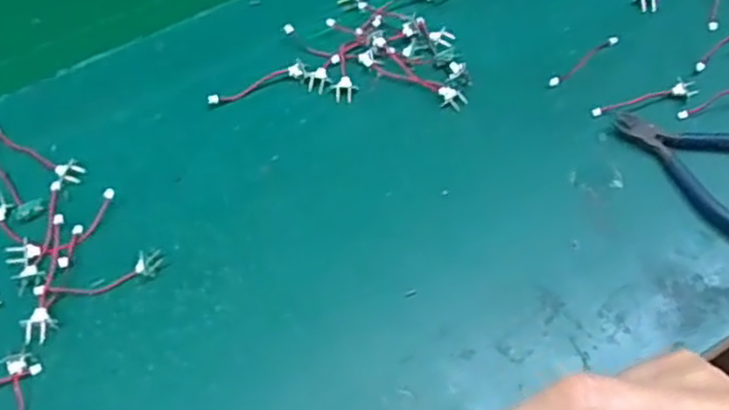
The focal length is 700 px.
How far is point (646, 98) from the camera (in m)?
0.42
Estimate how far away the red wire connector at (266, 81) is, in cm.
42.1
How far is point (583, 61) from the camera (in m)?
0.43
